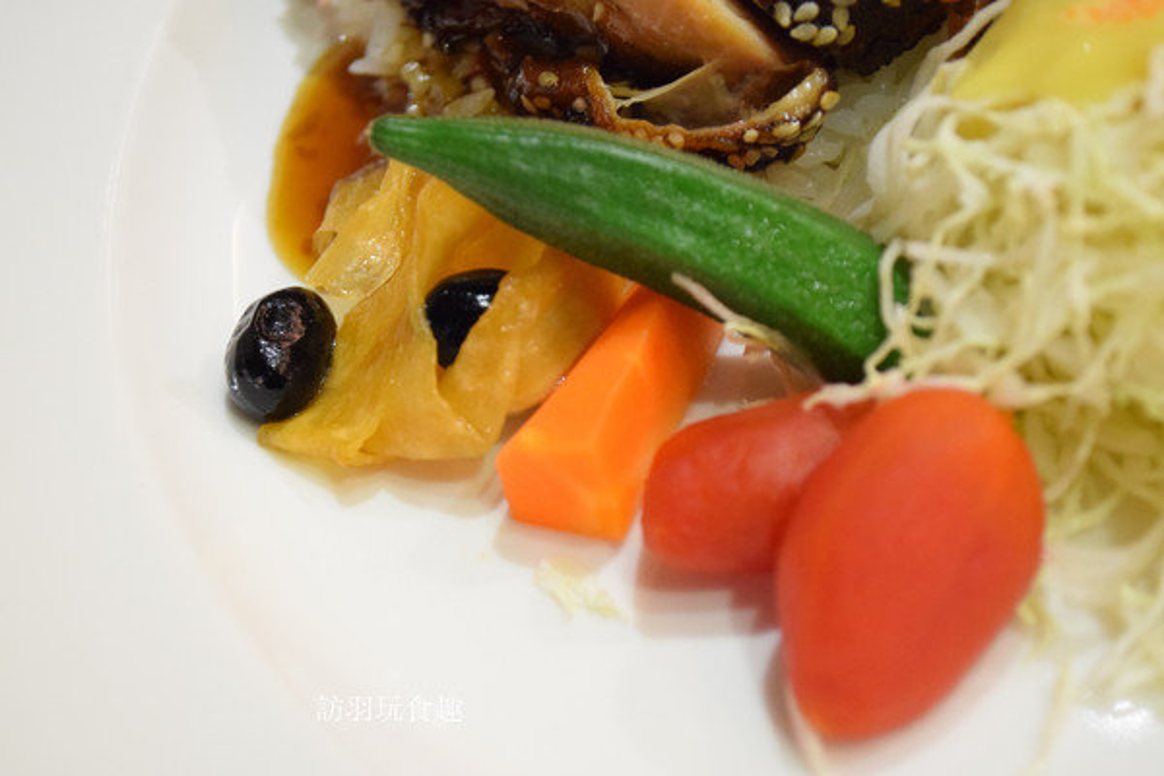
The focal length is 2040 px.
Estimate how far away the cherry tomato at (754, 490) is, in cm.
25.4
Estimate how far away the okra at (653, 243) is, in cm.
26.6
